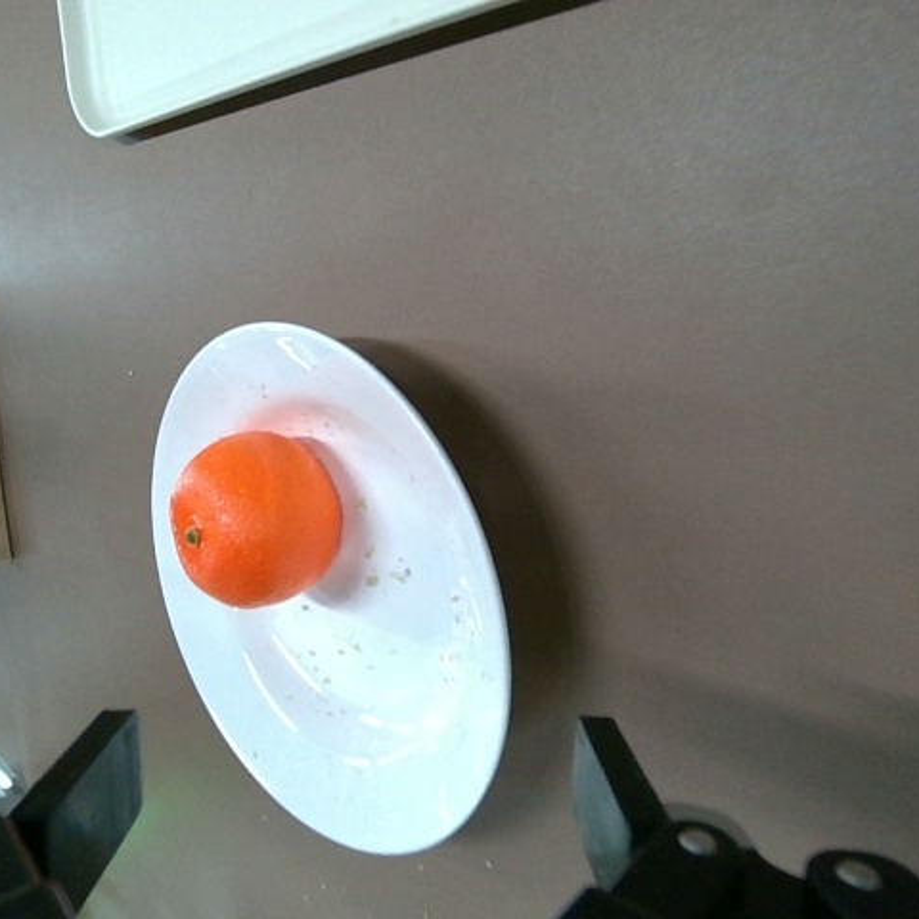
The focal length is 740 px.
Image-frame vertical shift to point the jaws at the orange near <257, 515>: up
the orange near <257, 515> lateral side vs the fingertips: left
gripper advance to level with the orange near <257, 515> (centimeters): 12.4
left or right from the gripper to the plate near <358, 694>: left
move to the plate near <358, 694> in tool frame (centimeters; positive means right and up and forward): [-1.2, -6.3, 16.1]
